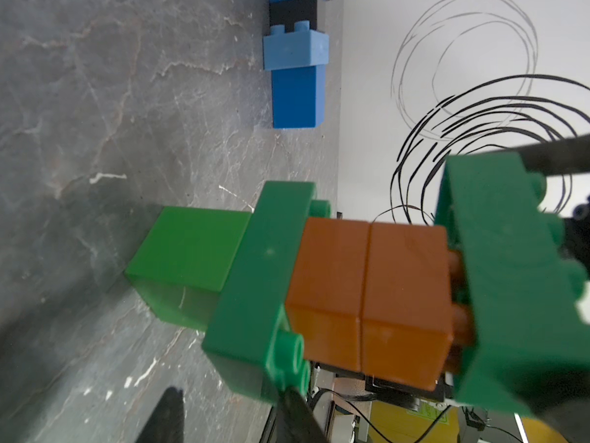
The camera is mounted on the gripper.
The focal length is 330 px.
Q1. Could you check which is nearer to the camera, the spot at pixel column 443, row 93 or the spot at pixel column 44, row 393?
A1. The spot at pixel column 44, row 393, it seems.

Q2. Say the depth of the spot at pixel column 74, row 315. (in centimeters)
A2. It's roughly 8.6cm from the lens.

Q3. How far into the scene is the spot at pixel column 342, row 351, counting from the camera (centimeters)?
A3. Looks like 9.7cm.

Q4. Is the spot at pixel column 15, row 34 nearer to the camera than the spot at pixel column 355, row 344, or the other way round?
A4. Should be the spot at pixel column 15, row 34.

